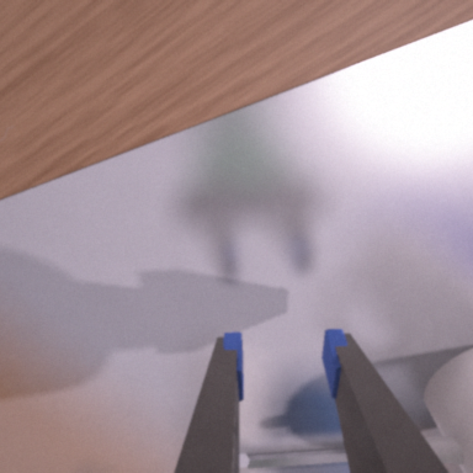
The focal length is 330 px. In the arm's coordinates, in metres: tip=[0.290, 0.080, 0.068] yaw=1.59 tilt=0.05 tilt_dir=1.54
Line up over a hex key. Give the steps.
Hex key: pixel (292, 461)
Going straight down, the gripper lands at: (274, 299)
Offset right in the image ≈ 0.011 m
Offset up in the image ≈ -0.118 m
Image right, in the arm's axes = (cos(yaw), sin(yaw)) = (cos(1.59), sin(1.59)) = (-0.019, 1.000)
Image up, in the arm's axes = (-sin(yaw), cos(yaw)) = (-1.000, -0.019)
Move = offset right × image right + offset up × image up = 0.011 × (-0.019, 1.000) + (-0.118) × (-1.000, -0.019) = (0.118, 0.013) m
Goal = tip + move = (0.290, 0.080) + (0.118, 0.013) = (0.408, 0.093) m
Distance to move = √(0.118² + 0.013²) = 0.119 m
Lined up to begin with (within 0.02 m)? 0.119 ≥ 0.02, so no
